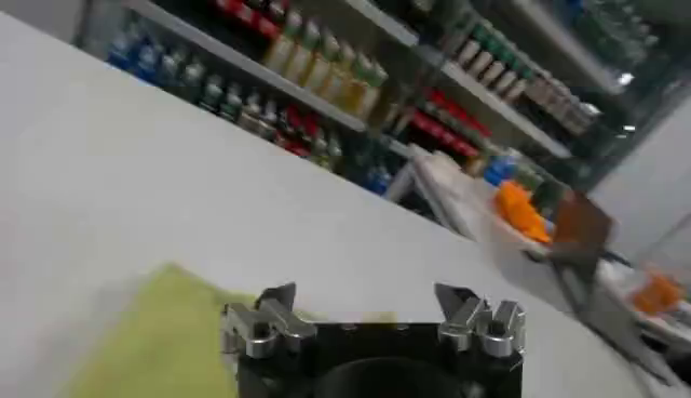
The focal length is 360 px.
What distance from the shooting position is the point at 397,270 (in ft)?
1.724

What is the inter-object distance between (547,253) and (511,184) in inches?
10.87

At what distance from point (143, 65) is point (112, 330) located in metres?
1.150

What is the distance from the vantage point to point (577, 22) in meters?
1.406

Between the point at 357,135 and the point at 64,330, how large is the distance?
128.0 centimetres

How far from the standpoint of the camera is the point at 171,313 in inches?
10.72

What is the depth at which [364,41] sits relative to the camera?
1.539 m

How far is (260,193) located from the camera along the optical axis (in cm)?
47.8

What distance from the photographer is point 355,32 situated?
151.3cm

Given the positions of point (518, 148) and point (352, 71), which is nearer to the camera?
point (352, 71)

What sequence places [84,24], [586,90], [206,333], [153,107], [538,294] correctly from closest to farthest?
1. [206,333]
2. [153,107]
3. [538,294]
4. [84,24]
5. [586,90]

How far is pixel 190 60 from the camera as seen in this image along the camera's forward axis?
4.169ft

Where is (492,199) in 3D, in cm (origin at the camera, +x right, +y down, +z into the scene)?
(52.8, -1.5, 128.3)

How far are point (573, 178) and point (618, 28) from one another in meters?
0.644

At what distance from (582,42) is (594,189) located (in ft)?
5.375

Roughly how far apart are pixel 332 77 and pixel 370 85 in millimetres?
154

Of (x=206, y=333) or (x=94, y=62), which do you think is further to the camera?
(x=94, y=62)

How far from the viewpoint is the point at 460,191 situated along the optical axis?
45.57 inches

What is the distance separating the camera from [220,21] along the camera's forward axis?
1.151 meters

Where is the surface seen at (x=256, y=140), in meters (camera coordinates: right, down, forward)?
(-0.149, -0.105, 0.590)

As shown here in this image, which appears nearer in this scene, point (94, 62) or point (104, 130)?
point (104, 130)

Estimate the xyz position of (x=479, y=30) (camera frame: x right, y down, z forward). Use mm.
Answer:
(498, -644, 1322)

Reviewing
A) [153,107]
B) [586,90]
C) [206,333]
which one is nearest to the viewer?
[206,333]
